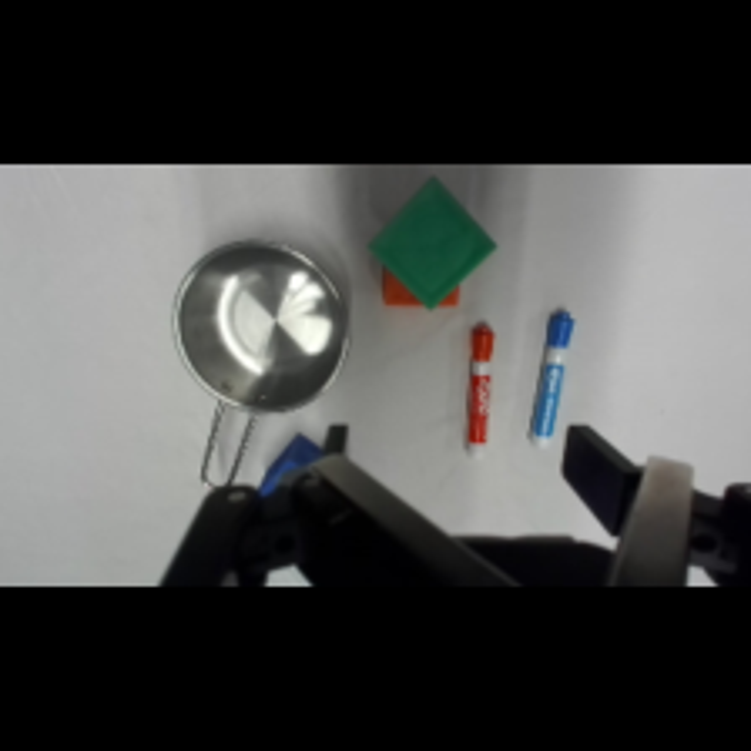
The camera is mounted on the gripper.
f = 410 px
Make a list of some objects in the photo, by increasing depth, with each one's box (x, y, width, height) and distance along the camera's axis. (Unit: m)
green block: [369, 178, 127, 130]; 0.249 m
orange block: [382, 268, 77, 40]; 0.315 m
blue marker: [530, 312, 47, 137]; 0.351 m
red marker: [469, 325, 27, 131]; 0.352 m
metal pot: [174, 241, 175, 248]; 0.357 m
blue block: [258, 436, 67, 60]; 0.364 m

